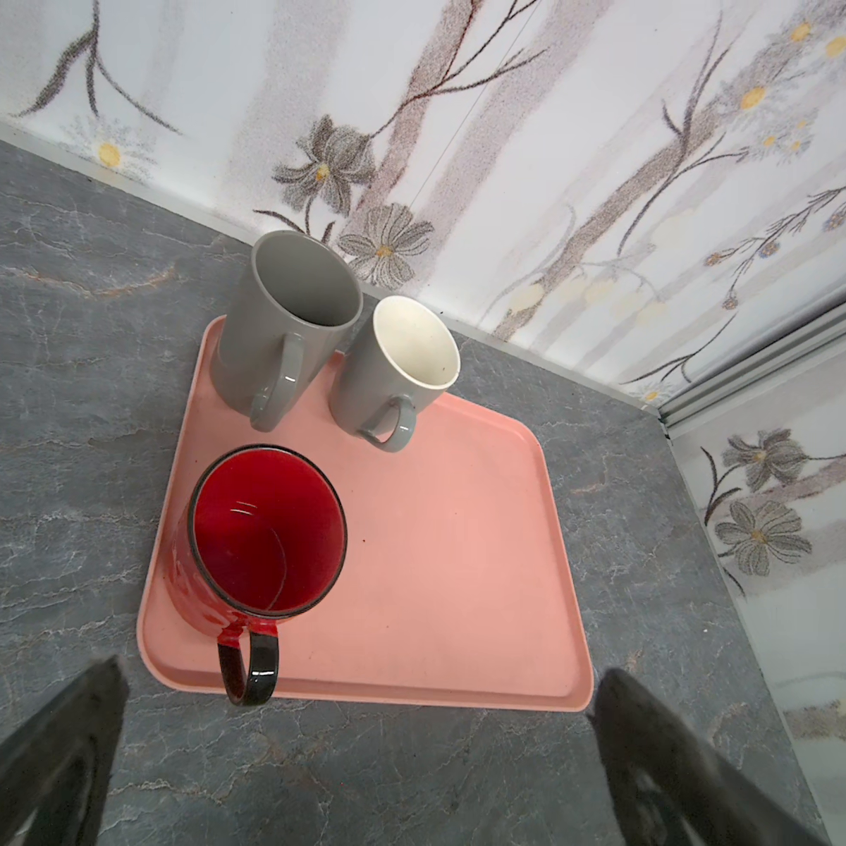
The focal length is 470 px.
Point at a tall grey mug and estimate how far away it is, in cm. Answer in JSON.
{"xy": [283, 347], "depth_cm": 29.3}
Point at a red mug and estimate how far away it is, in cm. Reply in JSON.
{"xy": [260, 536], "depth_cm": 32.4}
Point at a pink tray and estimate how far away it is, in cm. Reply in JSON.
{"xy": [448, 621], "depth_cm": 37.9}
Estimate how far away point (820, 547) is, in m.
0.619
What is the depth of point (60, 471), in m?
0.293
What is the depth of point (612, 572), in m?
0.519
